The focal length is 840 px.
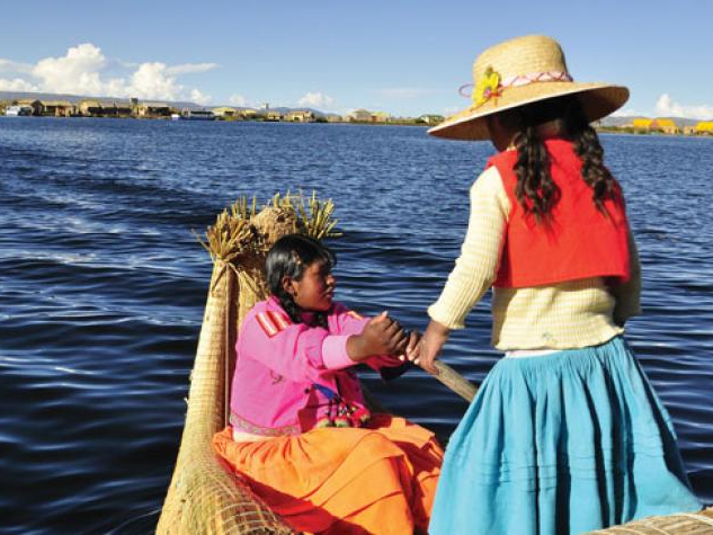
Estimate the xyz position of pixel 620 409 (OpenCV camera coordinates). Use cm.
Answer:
(83, 44, 261)

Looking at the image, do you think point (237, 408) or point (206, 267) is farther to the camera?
point (206, 267)

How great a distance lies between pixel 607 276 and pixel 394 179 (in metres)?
31.2

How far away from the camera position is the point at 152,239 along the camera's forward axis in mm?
15393

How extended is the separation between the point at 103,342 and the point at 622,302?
665 cm

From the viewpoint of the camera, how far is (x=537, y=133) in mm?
2505

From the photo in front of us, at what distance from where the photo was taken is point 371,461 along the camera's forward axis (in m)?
3.26

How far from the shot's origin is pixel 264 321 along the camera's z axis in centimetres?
360

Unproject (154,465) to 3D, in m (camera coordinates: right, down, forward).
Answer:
(-1.40, 1.38, 5.86)

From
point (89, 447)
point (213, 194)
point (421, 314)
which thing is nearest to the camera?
point (89, 447)

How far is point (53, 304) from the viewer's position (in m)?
9.88

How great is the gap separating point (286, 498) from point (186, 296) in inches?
293

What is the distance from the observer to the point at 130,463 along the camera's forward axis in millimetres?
5874

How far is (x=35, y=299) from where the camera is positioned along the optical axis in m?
10.2

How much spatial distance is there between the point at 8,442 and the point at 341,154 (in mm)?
53283

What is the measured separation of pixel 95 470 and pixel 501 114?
427cm

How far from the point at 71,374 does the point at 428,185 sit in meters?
24.1

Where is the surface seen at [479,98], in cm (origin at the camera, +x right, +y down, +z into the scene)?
(39, -53, 263)

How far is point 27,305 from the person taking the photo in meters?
9.78

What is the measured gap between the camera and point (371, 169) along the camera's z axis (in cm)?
4106

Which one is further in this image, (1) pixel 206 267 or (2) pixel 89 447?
(1) pixel 206 267

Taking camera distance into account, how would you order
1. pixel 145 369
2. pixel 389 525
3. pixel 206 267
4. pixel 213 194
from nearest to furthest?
pixel 389 525 → pixel 145 369 → pixel 206 267 → pixel 213 194

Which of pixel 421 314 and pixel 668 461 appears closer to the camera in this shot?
pixel 668 461
